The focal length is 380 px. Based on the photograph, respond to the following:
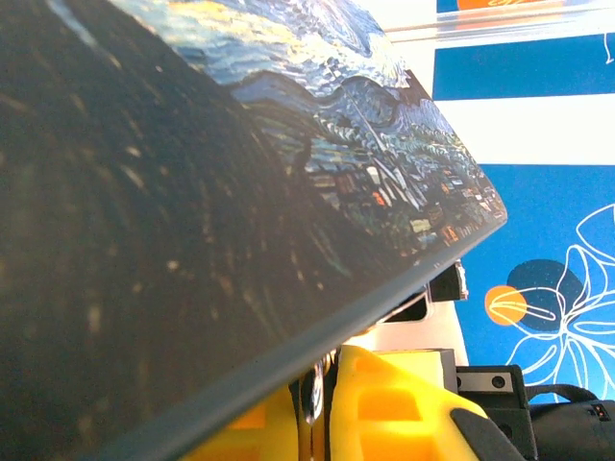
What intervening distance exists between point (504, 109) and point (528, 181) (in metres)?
0.129

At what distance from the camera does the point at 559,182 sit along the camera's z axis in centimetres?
59.2

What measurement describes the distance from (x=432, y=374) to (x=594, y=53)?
0.698 meters

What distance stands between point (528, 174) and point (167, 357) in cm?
68.5

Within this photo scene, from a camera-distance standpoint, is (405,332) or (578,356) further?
(578,356)

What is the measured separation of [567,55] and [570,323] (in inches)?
16.80

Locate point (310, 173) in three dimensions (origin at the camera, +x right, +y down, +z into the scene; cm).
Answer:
(0.1, -1.1, 7.2)

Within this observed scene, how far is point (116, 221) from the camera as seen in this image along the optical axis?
1.79 inches

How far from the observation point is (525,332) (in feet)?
1.915

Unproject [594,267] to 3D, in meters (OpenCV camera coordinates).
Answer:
(0.432, 0.057, 0.564)

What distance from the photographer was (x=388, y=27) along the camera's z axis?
2.210 feet

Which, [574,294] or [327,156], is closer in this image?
[327,156]

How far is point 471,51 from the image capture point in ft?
2.148

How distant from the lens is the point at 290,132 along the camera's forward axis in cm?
7.4

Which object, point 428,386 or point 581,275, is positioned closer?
point 428,386

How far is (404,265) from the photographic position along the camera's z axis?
0.253 feet

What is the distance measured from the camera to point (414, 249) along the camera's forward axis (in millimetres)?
83
